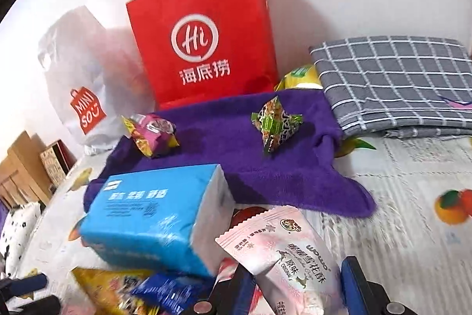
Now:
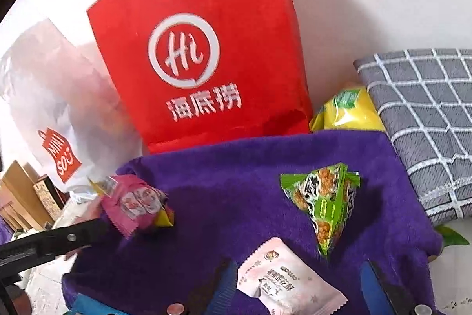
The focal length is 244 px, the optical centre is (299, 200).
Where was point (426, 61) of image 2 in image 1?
[361, 45]
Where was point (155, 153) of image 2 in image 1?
[165, 108]
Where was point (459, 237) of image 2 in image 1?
[368, 144]
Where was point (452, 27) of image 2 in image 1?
[387, 20]
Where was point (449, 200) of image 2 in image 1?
[357, 120]
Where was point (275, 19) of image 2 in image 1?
[253, 20]
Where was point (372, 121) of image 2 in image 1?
[315, 84]
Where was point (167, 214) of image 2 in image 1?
[176, 139]
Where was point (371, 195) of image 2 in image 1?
[309, 123]
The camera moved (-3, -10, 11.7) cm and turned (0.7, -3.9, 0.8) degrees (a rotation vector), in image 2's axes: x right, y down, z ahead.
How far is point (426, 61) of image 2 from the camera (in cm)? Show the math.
In image 1: (361, 45)
Lens distortion: too large to triangulate
Depth: about 24.4 cm
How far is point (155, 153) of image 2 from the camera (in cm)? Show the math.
In image 1: (165, 108)
Lens distortion: too large to triangulate
Depth: about 28.9 cm
